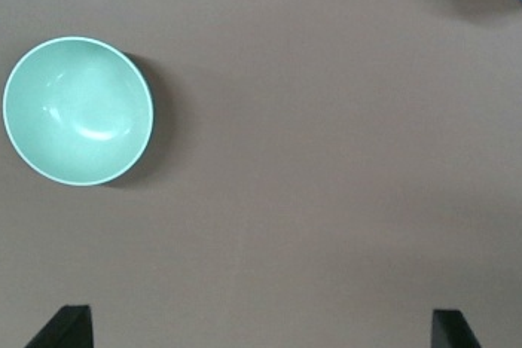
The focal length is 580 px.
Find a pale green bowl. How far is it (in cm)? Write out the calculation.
Position in the image: (76, 112)
Opposite edges: (3, 111), (153, 111)
Span in pixels = 153 − 3 = 150 px
Physical span ≈ 13.2 cm
Depth = focal length × physical span / span in pixels = 580 × 13.2 / 150 = 51.0 cm
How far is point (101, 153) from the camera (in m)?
0.551
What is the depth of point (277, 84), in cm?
55.7
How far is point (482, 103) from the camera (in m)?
0.559
